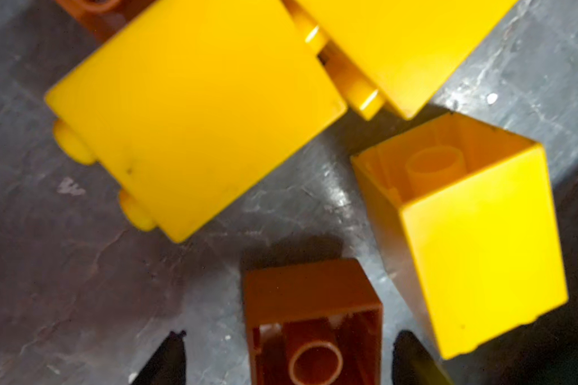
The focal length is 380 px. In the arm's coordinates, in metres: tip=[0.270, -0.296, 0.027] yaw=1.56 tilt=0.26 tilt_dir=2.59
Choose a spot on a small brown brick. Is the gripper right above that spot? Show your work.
Small brown brick: at (311, 346)
Spot straight below the gripper: (286, 357)
Gap right in the picture ≈ 0.005 m
Gap up in the picture ≈ 0.004 m
Picture right, in the arm's axes = (cos(yaw), sin(yaw)) = (cos(1.56), sin(1.56)) = (0.011, 1.000)
Picture up, in the arm's axes = (-sin(yaw), cos(yaw)) = (-1.000, 0.011)
Move = gap right * picture right + gap up * picture up = 0.005 * (0.011, 1.000) + 0.004 * (-1.000, 0.011) = (-0.004, 0.005) m
Goal = tip + move = (0.270, -0.296) + (-0.004, 0.005) = (0.266, -0.291) m
Length of the move = sqrt((-0.004)^2 + 0.005^2) = 0.006 m
Lined up (within 0.02 m)? 0.006 < 0.02, so yes
